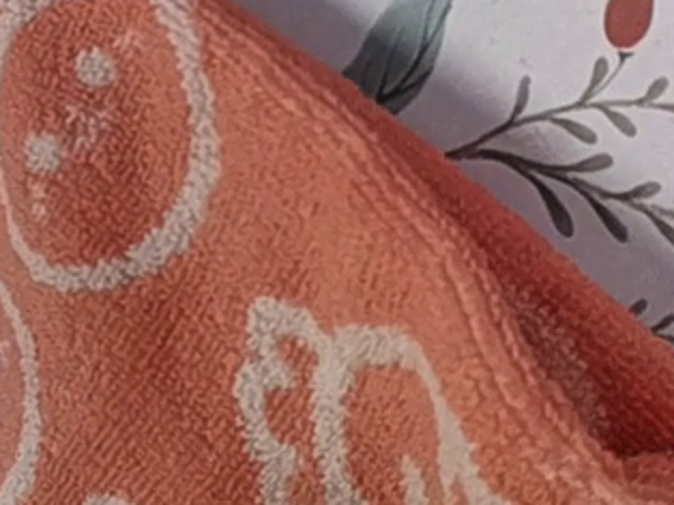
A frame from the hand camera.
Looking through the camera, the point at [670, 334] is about 8.2 cm away.
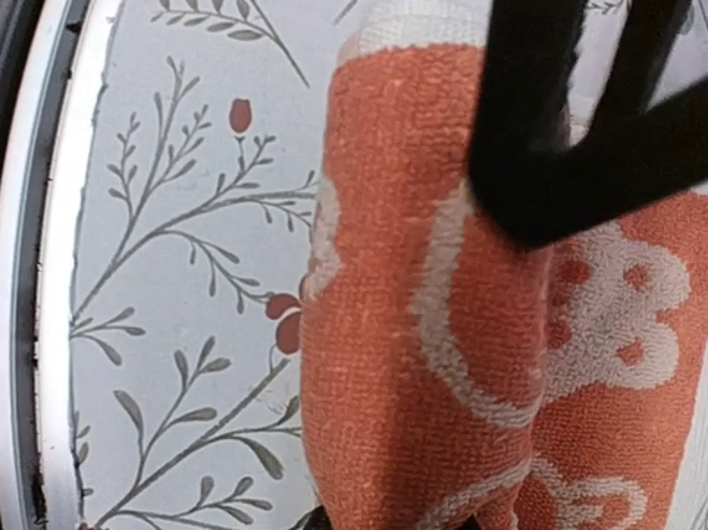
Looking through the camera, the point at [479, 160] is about 6.6 cm away.
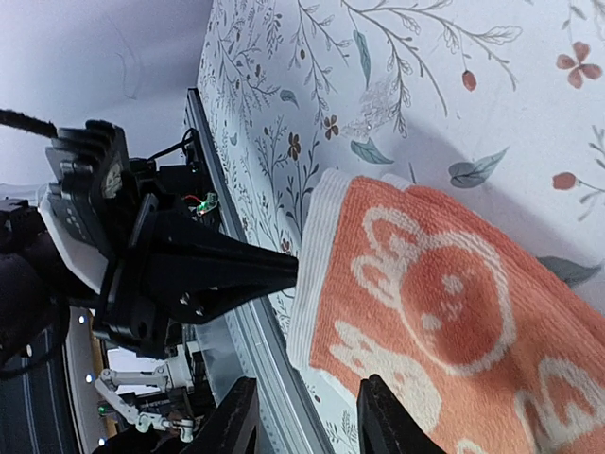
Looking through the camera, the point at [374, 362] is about 13.7 cm away.
